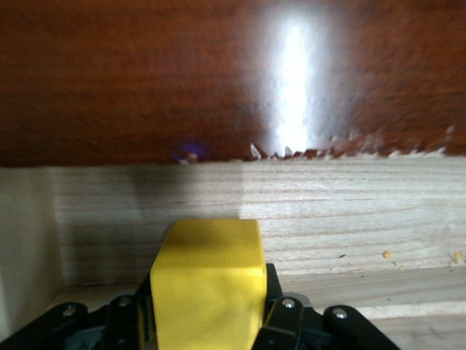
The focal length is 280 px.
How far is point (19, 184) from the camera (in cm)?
14.1
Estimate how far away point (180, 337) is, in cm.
12.4
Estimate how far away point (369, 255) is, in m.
0.195
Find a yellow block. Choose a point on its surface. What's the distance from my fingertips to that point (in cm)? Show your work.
Where the fingertips would meet: pixel (216, 278), depth ≈ 16.4 cm
Yellow block: pixel (209, 275), depth ≈ 11.8 cm
Ahead = object depth − fingertip depth = 11.8 − 16.4 = -4.6 cm
Right of the fingertips ≈ 0.0 cm
Down from the fingertips ≈ -1.8 cm
Straight-line distance = √(ahead² + right² + down²) = √((-4.6)² + 0.0² + (-1.8)²) = 4.9 cm
